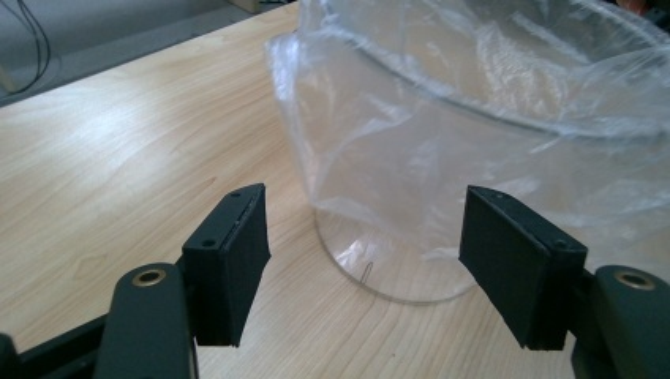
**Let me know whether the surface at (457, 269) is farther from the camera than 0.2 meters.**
yes

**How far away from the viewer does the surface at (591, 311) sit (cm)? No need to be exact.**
The camera is 6 centimeters from the surface at (591, 311).

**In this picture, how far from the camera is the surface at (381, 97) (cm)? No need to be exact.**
Close to 11 centimeters.

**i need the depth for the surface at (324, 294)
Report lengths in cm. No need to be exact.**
About 23 centimeters.

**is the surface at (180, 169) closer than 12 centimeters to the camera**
no

